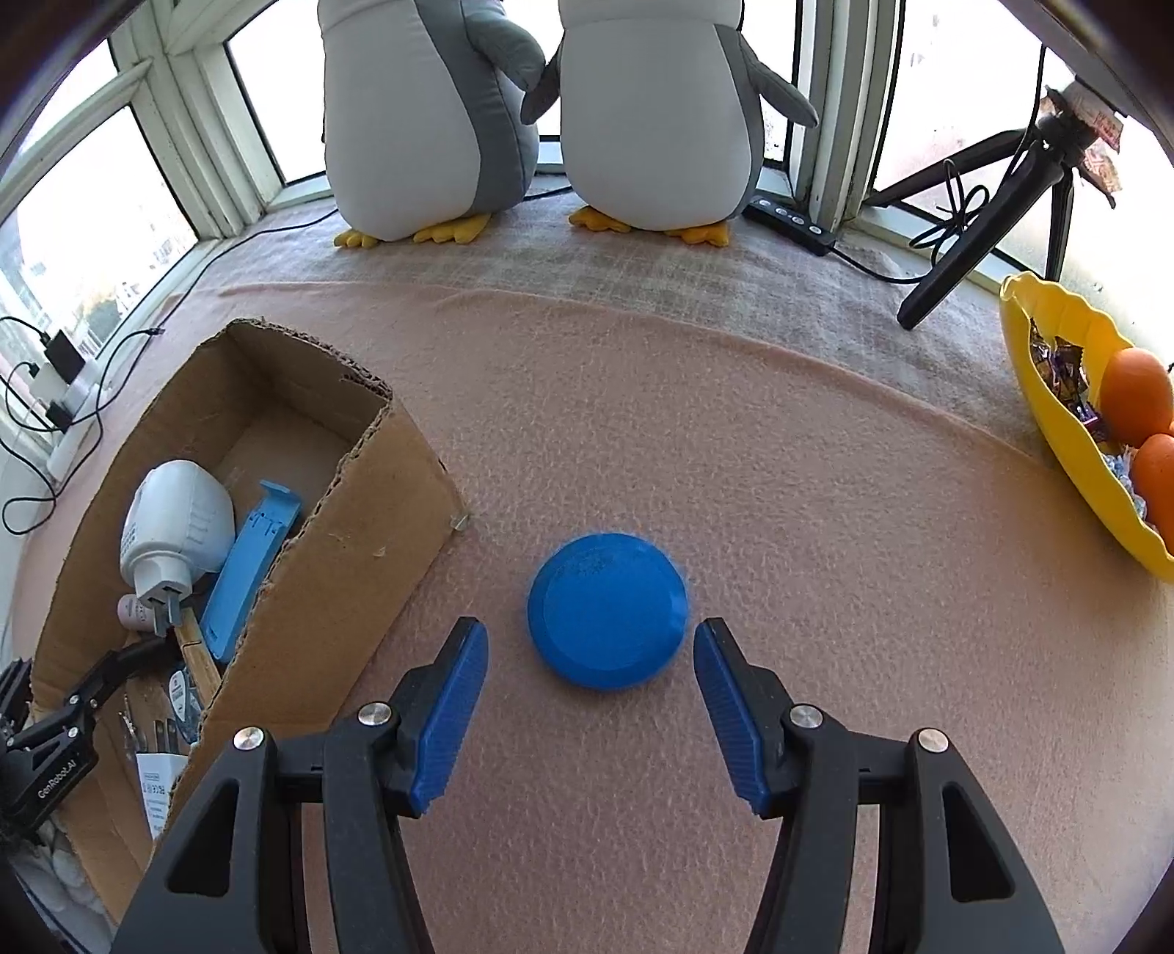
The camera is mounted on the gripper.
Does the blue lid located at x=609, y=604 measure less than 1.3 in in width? Nope
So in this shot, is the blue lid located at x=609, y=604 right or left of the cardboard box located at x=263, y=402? Right
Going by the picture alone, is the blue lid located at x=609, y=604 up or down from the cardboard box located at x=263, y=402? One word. Down
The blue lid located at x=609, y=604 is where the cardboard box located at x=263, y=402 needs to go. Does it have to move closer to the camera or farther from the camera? Closer
